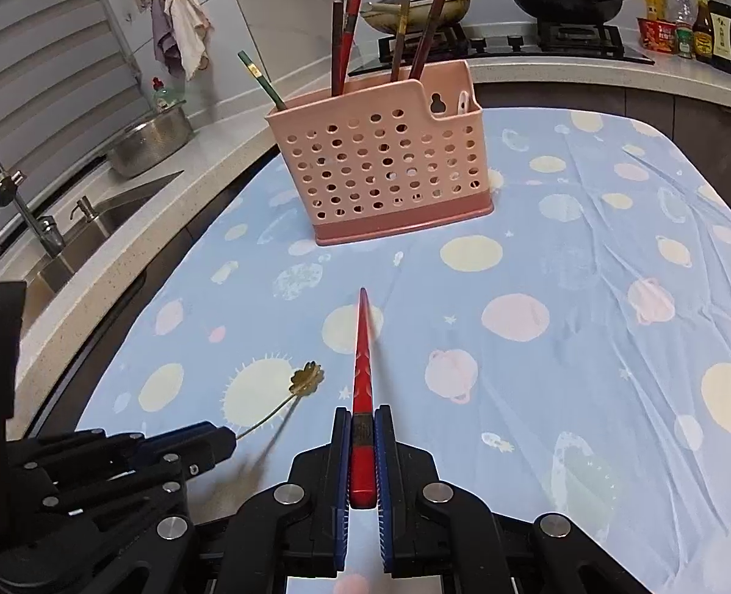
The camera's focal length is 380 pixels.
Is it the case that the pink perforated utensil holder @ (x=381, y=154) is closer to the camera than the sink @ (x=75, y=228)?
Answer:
Yes
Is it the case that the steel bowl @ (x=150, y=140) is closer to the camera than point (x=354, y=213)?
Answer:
No
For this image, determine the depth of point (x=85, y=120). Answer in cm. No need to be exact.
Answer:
78 cm
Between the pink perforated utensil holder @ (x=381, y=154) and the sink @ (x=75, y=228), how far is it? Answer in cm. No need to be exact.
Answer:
85 cm
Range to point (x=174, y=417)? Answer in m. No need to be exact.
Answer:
0.27 m
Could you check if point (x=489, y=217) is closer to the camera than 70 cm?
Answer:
Yes
